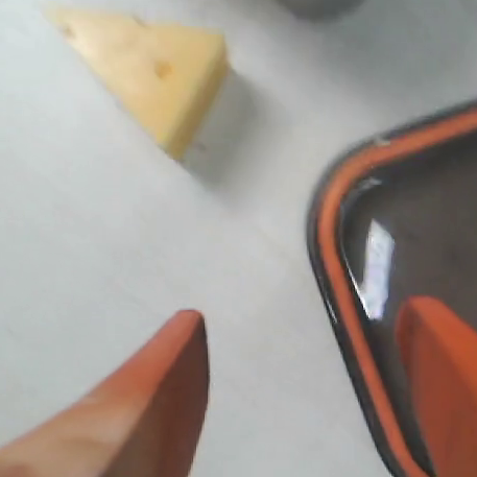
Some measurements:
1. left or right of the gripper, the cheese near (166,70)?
left
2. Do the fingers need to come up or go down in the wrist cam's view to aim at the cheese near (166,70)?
up
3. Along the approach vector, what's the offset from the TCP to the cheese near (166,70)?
0.100 metres
